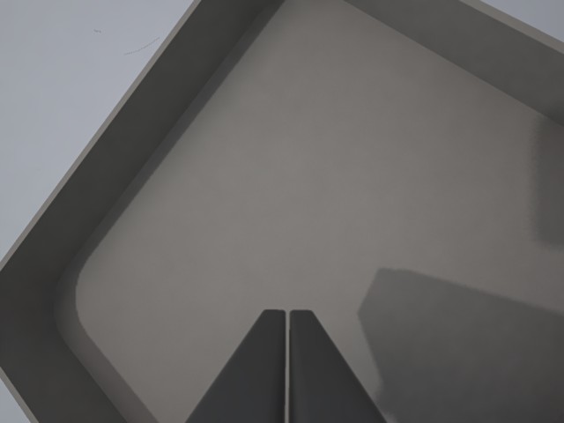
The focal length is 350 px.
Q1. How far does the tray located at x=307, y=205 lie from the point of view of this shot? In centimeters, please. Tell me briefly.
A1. Looks like 13.0 centimeters.

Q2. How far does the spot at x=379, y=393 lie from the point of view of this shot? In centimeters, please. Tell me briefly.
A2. Looks like 11.6 centimeters.

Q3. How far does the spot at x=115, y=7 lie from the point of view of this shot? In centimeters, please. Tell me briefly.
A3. Looks like 17.0 centimeters.

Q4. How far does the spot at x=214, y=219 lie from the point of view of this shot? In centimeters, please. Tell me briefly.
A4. Looks like 13.9 centimeters.

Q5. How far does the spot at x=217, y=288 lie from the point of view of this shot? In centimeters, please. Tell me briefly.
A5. Looks like 13.5 centimeters.

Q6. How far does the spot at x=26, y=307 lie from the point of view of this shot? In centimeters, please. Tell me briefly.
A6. Looks like 14.3 centimeters.

